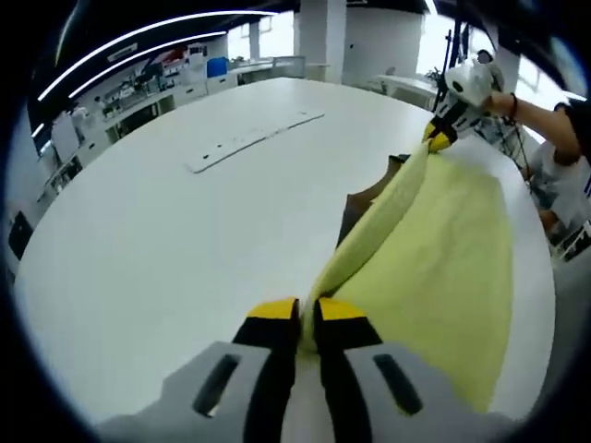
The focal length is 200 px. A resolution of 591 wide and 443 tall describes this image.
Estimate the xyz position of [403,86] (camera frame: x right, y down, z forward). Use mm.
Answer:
(1050, -1393, 1519)

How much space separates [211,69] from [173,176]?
2.38 meters

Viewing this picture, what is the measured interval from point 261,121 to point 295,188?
0.775 ft

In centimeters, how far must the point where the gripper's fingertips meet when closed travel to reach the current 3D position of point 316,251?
4.2

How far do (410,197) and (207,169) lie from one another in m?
0.26

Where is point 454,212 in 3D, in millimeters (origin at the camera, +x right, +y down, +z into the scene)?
(175, -6, 177)

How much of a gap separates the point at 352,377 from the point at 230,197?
0.20 meters

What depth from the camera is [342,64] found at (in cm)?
340.3

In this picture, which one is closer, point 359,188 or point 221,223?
point 221,223

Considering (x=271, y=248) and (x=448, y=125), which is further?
(x=448, y=125)

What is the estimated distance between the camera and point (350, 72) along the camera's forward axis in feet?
12.74

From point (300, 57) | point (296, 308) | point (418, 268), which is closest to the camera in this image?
point (296, 308)

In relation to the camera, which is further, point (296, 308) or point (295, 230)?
point (295, 230)

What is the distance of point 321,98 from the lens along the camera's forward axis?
0.51 meters

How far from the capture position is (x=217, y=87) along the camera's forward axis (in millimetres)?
1678

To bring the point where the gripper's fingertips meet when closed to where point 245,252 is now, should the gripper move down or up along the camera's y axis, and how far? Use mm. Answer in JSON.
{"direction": "up", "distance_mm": 22}

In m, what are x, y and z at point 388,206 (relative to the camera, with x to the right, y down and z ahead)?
(0.076, -0.010, 0.164)

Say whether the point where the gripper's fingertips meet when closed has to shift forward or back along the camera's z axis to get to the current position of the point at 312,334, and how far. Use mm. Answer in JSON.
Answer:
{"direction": "back", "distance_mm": 24}

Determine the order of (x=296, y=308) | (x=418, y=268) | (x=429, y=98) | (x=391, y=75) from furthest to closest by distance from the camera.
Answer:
1. (x=391, y=75)
2. (x=429, y=98)
3. (x=418, y=268)
4. (x=296, y=308)

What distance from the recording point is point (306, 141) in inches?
11.44

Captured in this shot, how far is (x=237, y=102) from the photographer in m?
0.49

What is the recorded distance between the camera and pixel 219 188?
0.699ft

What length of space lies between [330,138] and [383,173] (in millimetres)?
114

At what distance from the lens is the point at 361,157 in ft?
0.85

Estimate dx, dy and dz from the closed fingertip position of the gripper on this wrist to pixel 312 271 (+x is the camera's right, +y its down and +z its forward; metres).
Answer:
(0.009, -0.009, 0.020)

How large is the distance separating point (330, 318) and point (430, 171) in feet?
0.83

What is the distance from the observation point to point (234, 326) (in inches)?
4.48
